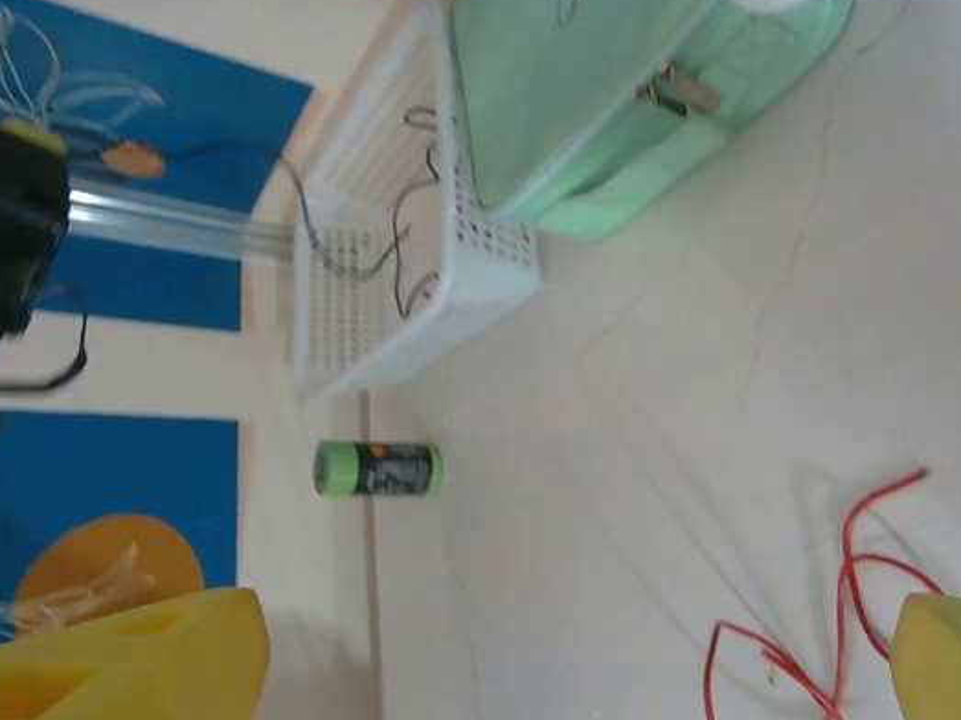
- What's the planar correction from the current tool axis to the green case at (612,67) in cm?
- 1.8cm to the right, 4.4cm up
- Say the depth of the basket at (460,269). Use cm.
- about 48.3cm
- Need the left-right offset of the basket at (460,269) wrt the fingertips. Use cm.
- 7.8cm to the left
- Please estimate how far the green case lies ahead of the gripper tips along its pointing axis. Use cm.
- about 34.1cm
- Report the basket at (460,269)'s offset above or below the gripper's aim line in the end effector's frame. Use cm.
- 8.5cm down
